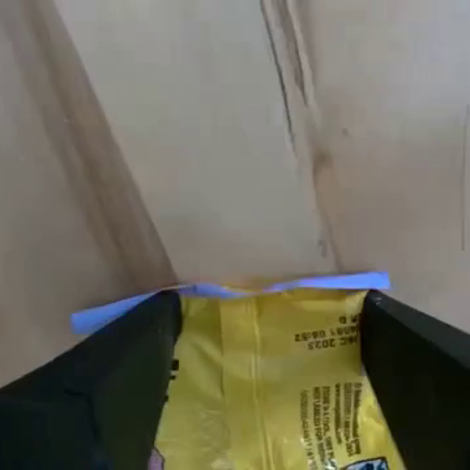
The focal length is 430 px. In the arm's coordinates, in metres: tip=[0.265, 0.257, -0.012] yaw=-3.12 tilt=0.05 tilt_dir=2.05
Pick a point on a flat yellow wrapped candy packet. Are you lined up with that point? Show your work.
Flat yellow wrapped candy packet: pixel (265, 380)
Going straight down, the gripper lands at: (270, 308)
Gap right in the image ≈ -0.002 m
Gap up in the image ≈ -0.009 m
Image right, in the arm's axes = (cos(yaw), sin(yaw)) = (cos(-3.12), sin(-3.12)) = (-1.000, -0.022)
Image up, in the arm's axes = (-sin(yaw), cos(yaw)) = (0.022, -1.000)
Move = gap right × image right + gap up × image up = -0.002 × (-1.000, -0.022) + (-0.009) × (0.022, -1.000) = (0.002, 0.009) m
New position = tip + move = (0.265, 0.257) + (0.002, 0.009) = (0.267, 0.266) m
Length of the move = √(0.002² + 0.009²) = 0.009 m
Lined up (within 0.02 m)? 0.009 < 0.02, so yes
